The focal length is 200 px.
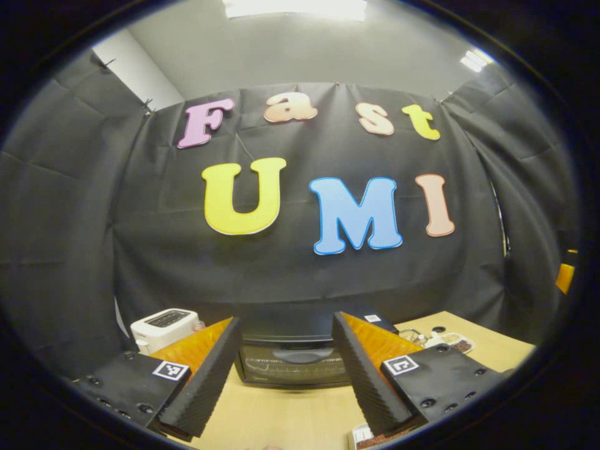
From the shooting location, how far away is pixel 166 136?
82.7 centimetres

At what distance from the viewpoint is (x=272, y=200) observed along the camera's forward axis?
0.758m

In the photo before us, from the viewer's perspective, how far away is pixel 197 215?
0.729 m

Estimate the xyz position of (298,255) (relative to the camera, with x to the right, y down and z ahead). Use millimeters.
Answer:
(-5, 130, 730)

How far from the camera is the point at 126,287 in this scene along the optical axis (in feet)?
1.993

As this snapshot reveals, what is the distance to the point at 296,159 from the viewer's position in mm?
817

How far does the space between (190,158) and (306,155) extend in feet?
1.772

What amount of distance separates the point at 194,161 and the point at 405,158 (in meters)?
1.008

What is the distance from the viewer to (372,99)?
93.8cm

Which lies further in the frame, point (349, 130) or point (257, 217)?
point (349, 130)

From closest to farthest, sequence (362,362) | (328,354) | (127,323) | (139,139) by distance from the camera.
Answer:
(362,362) < (328,354) < (127,323) < (139,139)

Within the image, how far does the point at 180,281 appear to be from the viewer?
67.2 cm

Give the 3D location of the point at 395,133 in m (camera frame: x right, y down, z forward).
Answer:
(0.524, -0.550, 0.874)

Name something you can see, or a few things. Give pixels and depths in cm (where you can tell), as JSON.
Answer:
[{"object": "wooden table", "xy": [285, 418]}, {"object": "black electric oven", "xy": [291, 365], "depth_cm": 33.7}, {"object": "white toaster", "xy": [164, 325], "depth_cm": 38.6}]

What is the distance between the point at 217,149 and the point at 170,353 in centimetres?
93.9

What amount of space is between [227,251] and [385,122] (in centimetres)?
108.1

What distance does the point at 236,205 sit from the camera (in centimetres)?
76.3

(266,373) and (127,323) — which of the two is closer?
(266,373)
